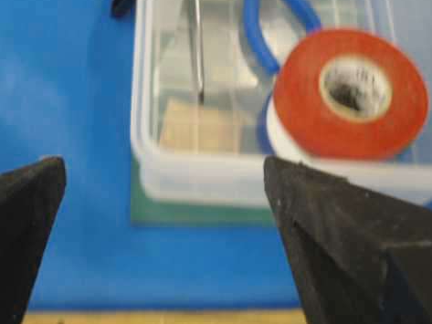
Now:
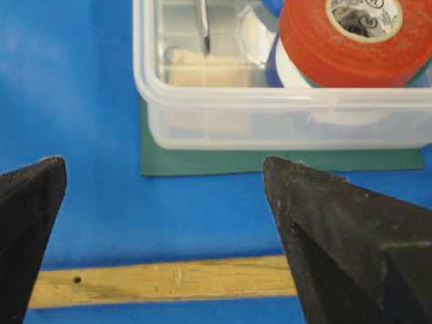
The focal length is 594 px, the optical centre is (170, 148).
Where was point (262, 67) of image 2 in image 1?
[253, 125]
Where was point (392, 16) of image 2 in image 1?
[381, 94]
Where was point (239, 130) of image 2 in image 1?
[229, 188]
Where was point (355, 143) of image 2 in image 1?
hidden
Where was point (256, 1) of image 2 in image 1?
[251, 59]
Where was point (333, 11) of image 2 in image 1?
[326, 84]
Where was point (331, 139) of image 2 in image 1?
hidden
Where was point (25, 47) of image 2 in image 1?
[24, 86]
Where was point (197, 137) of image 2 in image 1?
[188, 191]
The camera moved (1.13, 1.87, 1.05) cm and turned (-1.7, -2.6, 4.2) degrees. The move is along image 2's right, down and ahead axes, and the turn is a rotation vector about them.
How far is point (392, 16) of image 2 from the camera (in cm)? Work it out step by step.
In image 1: (381, 94)
Lens distortion: small
Without the rotation = (381, 94) rotated by (1.7, 2.6, -4.2) degrees = (407, 58)
Disparity in y = 58 - 16 = 42 px
Pixels from centre = 58 - 148 = -90 px
Depth = (focal length · move down - pixels from centre · move ahead) / disparity = (594 · 1.87 - (-90) · 1.05) / 42 = (1110.78 - (-94.5)) / 42 = 1205.28 / 42 = 28.7 cm
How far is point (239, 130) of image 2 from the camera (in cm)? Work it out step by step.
In image 1: (229, 188)
Lens distortion: small
Without the rotation = (229, 188) rotated by (1.7, 2.6, -4.2) degrees = (258, 165)
Disparity in y = 165 - 130 = 35 px
Pixels from centre = 165 - 148 = 17 px
Depth = (focal length · move down - pixels from centre · move ahead) / disparity = (594 · 1.87 - 17 · 1.05) / 35 = (1110.78 - 17.85) / 35 = 1092.93 / 35 = 31.2 cm
